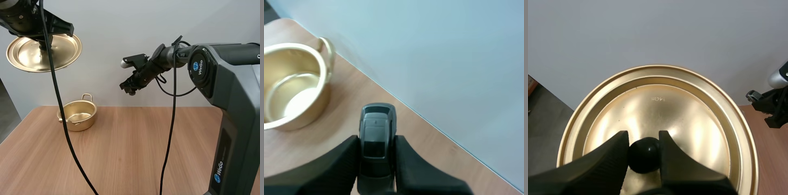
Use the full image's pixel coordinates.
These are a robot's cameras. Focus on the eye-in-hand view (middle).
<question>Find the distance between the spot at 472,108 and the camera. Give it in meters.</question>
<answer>0.168 m.</answer>
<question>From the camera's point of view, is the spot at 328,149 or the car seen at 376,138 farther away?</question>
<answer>The spot at 328,149.</answer>
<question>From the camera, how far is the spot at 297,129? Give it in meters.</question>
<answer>0.283 m.</answer>
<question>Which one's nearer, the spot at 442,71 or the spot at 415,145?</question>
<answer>The spot at 442,71.</answer>
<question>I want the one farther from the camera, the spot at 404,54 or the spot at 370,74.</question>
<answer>The spot at 370,74.</answer>
